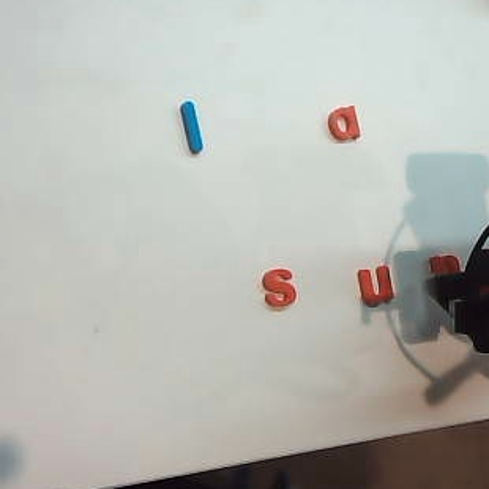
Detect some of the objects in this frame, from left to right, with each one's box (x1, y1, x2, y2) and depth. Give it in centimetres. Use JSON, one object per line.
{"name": "red letter", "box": [262, 268, 297, 309], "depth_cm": 44.7}
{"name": "red letter", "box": [328, 106, 361, 140], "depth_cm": 49.4}
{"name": "red letter", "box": [356, 265, 394, 308], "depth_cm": 47.6}

